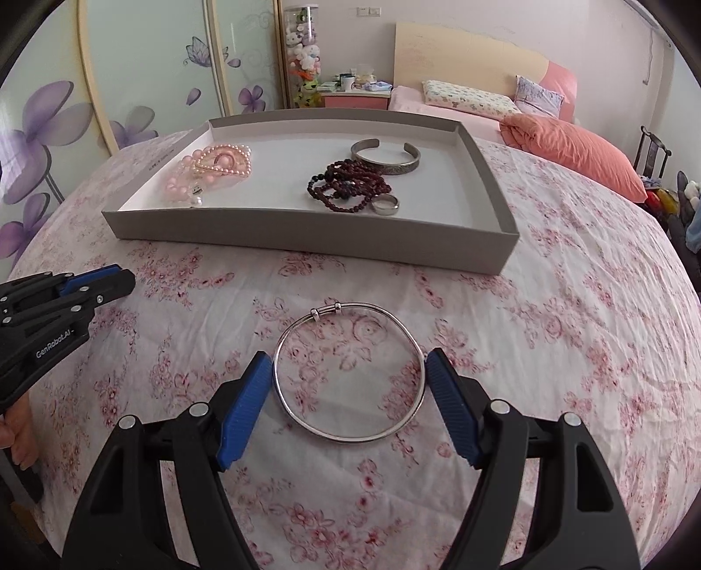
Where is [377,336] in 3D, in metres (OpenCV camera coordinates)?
(0.014, 0.026, 0.132)

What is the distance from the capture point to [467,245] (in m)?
0.137

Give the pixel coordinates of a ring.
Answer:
[385,205]

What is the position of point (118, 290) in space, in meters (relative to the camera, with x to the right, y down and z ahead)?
(-0.159, 0.004, 0.135)

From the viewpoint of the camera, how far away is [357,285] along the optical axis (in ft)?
0.496

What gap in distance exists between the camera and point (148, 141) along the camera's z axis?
38.9 cm

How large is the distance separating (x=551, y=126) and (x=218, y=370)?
50.92 inches

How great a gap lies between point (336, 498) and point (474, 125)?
156.3 cm

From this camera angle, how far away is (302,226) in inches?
5.75

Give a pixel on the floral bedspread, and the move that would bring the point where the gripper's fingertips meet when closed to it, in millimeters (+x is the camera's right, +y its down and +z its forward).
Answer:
(547, 350), offset (112, 1, -8)

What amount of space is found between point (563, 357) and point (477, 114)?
171.1 cm

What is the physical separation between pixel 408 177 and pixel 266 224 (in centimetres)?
13.6

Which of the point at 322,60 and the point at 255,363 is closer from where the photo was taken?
the point at 255,363

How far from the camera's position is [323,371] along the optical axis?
121 mm

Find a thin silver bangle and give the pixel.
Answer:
(346, 436)

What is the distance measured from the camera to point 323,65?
158.0 centimetres

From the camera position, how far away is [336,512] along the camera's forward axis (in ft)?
0.265

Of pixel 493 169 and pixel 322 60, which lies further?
pixel 322 60

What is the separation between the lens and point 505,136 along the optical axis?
3.474 ft

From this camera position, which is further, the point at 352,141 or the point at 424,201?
the point at 352,141
